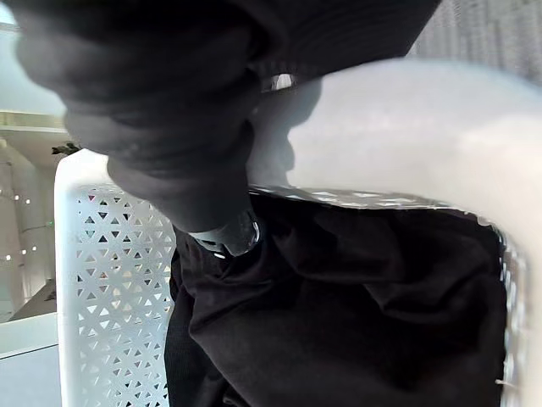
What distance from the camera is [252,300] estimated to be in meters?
0.11

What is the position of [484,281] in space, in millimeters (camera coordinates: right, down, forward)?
(76, 24, 88)

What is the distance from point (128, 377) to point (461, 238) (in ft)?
0.76

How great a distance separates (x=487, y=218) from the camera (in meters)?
0.06

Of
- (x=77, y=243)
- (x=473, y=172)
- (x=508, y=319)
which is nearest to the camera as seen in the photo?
(x=473, y=172)

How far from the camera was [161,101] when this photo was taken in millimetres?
48

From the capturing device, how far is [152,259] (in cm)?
20.5

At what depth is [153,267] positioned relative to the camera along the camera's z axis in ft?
0.68

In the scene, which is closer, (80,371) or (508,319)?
(508,319)

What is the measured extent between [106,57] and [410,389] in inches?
4.99

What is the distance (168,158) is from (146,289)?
7.07 inches

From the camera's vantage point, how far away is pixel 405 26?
0.197ft

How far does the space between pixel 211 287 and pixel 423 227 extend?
9.1 cm

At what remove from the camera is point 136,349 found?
0.650 feet

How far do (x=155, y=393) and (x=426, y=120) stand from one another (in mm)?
255

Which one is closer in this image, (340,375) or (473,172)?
(473,172)

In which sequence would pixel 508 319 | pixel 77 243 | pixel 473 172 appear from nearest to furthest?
pixel 473 172, pixel 508 319, pixel 77 243

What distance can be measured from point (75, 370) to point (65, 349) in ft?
0.05

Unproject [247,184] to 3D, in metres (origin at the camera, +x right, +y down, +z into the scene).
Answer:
(-0.005, -0.008, 0.076)

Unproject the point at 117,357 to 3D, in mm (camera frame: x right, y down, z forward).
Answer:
(-110, 108, 188)

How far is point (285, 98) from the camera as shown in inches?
2.43

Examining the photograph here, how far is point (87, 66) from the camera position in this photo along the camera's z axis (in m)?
0.04
